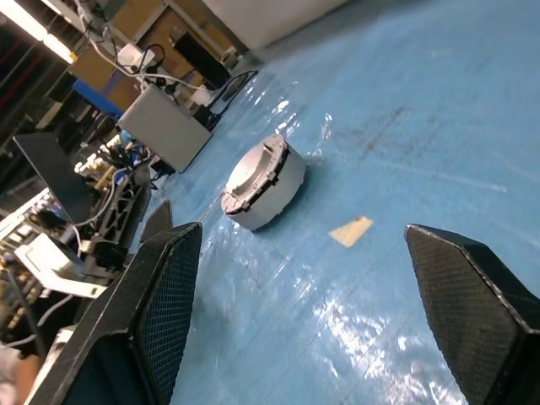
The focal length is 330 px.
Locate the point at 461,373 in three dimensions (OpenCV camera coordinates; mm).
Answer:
(44, 38, 74)

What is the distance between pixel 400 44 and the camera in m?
0.352

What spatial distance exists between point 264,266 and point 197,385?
4.08 inches

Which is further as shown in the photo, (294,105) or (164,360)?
(294,105)

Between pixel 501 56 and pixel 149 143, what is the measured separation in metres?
0.624

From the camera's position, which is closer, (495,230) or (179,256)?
(179,256)

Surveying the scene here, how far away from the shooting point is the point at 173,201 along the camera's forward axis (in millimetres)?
650

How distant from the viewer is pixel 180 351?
80 millimetres

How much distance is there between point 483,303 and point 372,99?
290 mm

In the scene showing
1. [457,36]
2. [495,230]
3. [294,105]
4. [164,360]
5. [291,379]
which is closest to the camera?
[164,360]

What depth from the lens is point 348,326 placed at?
0.186m

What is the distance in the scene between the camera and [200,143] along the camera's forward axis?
73.9 centimetres

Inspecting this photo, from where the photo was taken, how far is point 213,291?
320mm

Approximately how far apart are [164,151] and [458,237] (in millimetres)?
696

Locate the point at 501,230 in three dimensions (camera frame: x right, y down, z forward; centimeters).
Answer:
(11.1, 1.3, 15.5)

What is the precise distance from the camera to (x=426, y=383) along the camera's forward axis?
0.458 ft

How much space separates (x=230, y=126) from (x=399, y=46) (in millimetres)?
407

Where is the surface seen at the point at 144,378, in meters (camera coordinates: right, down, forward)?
(-0.023, 0.033, 0.062)

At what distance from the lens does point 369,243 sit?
21.3cm

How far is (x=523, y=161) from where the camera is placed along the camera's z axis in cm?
16.9

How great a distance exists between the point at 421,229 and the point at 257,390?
0.536ft

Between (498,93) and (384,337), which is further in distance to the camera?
(498,93)

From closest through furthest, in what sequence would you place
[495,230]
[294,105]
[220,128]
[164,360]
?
[164,360]
[495,230]
[294,105]
[220,128]
